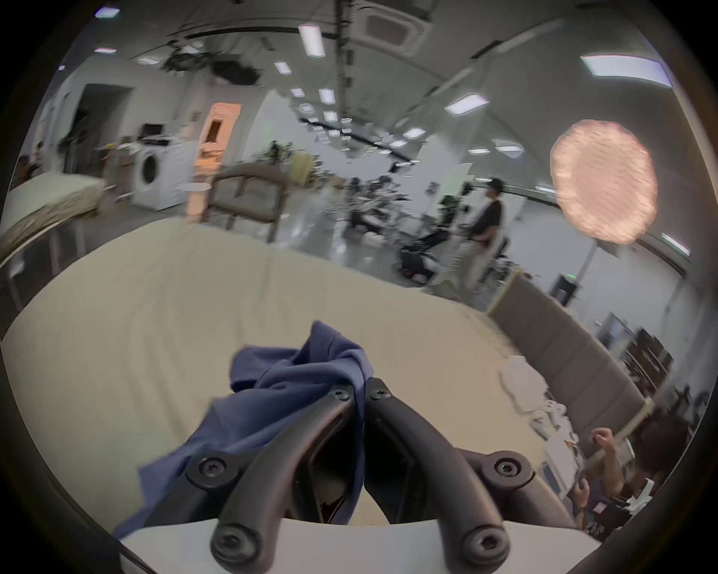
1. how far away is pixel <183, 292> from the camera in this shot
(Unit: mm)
~439 mm
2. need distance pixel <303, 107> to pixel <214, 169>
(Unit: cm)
~387.9 cm
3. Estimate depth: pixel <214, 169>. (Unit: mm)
~5095 mm
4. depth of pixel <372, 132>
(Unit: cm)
~643.8 cm
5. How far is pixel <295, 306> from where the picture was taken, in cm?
~60.8 cm
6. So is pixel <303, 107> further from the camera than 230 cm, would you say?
yes
